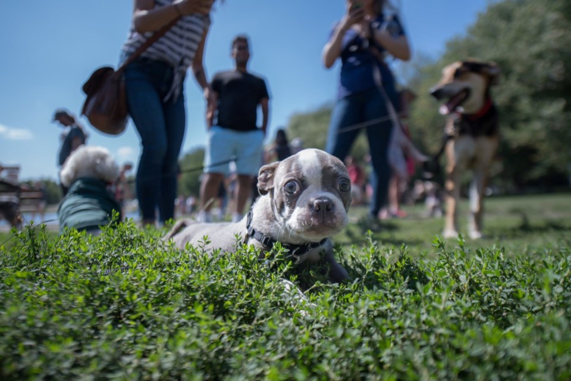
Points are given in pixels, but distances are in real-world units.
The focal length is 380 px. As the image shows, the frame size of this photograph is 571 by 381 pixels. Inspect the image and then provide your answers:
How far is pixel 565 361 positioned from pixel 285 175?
154cm

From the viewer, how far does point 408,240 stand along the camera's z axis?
4.50 m

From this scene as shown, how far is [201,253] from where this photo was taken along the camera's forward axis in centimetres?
202

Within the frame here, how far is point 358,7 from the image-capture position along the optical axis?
4.61m

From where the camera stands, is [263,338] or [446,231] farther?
[446,231]

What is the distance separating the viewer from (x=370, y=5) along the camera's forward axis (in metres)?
4.79

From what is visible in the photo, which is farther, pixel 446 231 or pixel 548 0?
pixel 548 0

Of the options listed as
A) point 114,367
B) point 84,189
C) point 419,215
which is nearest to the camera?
point 114,367

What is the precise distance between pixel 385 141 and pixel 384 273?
3.34m

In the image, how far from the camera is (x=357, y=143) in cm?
3859

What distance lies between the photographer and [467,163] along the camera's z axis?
570 cm

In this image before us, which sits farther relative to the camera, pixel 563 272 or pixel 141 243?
pixel 141 243

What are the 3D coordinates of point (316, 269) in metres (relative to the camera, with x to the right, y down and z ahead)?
(0.18, 0.46, 2.22)

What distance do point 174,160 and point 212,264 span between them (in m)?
2.56

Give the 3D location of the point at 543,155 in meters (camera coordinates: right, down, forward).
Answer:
(16.92, -2.32, 25.05)

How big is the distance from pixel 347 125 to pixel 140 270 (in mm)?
3560

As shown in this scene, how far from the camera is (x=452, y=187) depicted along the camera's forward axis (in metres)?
5.62

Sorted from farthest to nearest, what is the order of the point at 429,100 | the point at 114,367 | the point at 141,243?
the point at 429,100 > the point at 141,243 > the point at 114,367

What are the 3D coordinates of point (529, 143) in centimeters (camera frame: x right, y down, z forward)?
(1626, -311, 2548)

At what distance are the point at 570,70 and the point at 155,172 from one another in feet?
74.7

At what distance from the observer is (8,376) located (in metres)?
1.21

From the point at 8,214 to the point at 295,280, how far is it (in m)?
4.68

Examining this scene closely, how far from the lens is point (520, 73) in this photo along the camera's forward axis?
68.9ft
